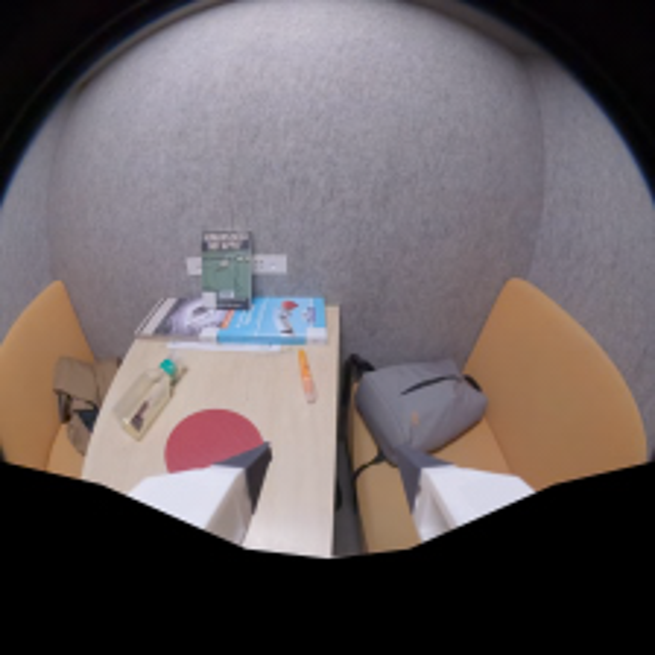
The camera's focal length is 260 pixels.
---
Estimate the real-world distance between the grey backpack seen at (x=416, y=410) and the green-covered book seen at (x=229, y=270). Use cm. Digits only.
59.5
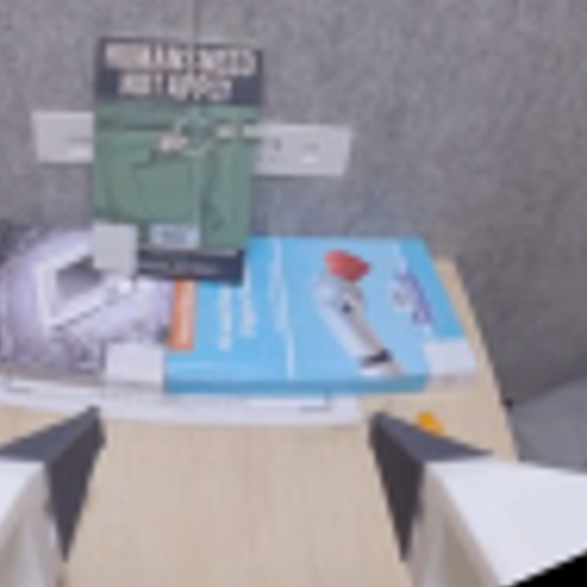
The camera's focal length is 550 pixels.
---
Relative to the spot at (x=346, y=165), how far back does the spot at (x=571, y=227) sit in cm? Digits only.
10.3
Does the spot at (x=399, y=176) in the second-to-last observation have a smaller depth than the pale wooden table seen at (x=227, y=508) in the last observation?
No
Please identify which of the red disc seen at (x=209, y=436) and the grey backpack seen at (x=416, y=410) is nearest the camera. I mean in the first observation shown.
red disc
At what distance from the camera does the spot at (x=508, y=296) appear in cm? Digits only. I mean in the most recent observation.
66.8
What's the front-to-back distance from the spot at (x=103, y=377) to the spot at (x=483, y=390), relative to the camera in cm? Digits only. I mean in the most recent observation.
6.6
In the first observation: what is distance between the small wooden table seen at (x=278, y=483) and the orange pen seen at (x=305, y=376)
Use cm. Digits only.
21.9
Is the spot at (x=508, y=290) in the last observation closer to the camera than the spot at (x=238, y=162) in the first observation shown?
No
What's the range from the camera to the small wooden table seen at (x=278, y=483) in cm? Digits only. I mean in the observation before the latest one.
32.1
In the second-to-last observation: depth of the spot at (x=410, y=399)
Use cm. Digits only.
62.1
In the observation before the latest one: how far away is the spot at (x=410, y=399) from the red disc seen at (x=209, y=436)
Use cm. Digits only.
48.4
